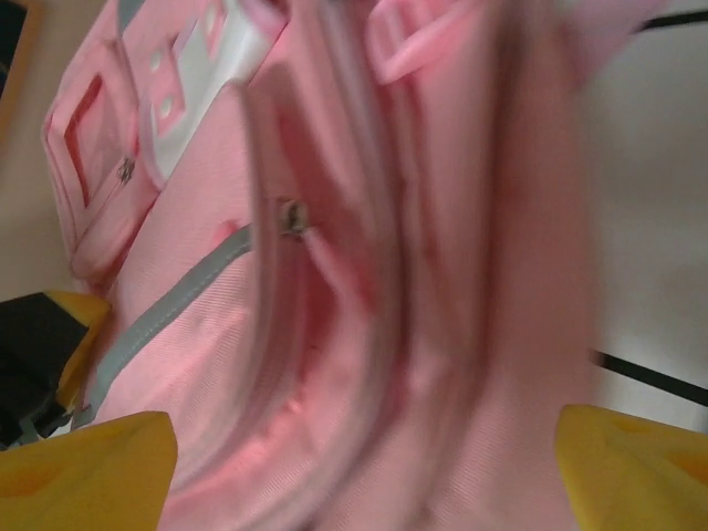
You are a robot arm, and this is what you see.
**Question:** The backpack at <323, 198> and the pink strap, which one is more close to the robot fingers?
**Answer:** backpack

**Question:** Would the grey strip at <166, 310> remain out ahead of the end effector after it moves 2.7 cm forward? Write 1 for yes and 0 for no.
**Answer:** 1

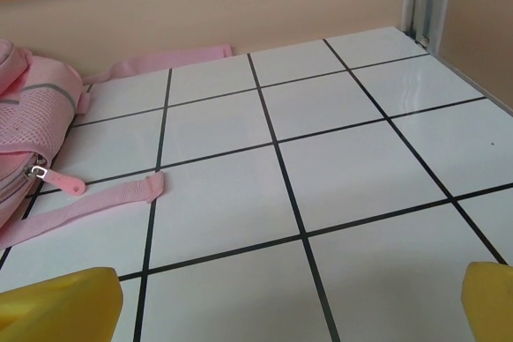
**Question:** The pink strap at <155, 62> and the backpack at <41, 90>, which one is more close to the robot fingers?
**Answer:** backpack

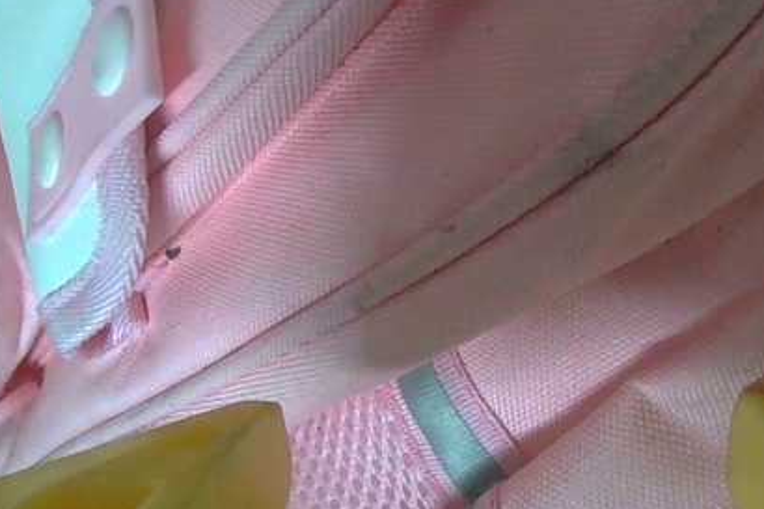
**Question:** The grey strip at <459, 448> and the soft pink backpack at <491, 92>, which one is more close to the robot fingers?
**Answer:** grey strip

